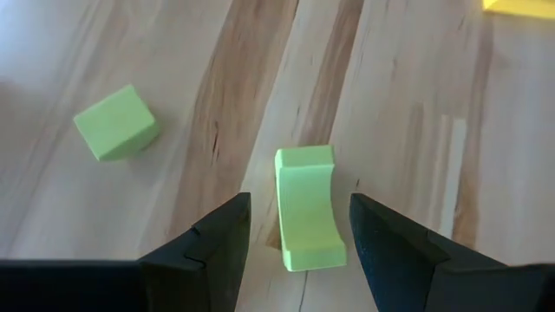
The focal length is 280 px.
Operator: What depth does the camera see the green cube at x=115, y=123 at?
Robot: ~15.3 centimeters
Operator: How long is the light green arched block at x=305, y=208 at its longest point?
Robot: ~6.2 centimeters
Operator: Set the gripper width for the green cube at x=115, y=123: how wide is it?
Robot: ~3.7 centimeters
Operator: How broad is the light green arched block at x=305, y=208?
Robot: ~2.7 centimeters
